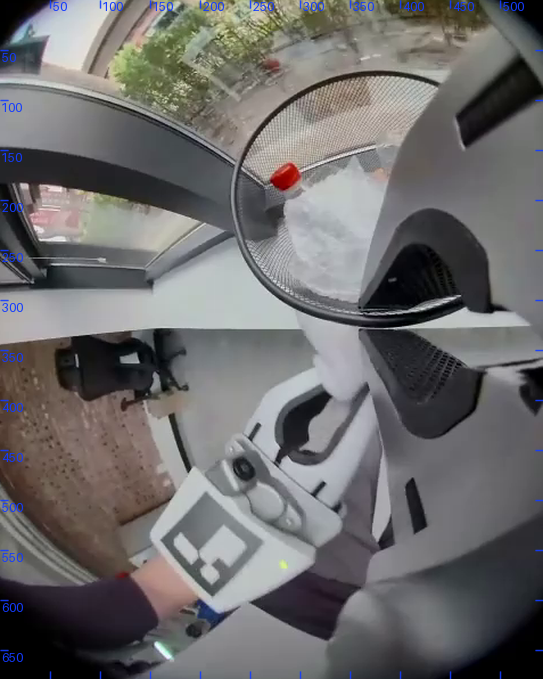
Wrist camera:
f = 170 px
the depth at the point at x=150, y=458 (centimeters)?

About 159.5cm

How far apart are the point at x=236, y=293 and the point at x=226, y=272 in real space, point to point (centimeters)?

About 8.3cm

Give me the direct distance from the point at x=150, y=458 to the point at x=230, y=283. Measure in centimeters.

About 232.8cm

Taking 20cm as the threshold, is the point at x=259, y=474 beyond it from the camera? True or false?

False

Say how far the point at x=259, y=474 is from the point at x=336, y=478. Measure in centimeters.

About 5.1cm

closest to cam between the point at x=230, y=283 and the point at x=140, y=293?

The point at x=230, y=283

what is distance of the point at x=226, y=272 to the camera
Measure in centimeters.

About 50.7cm

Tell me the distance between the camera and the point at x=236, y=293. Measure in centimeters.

About 49.2cm

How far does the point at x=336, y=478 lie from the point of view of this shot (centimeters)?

About 9.4cm

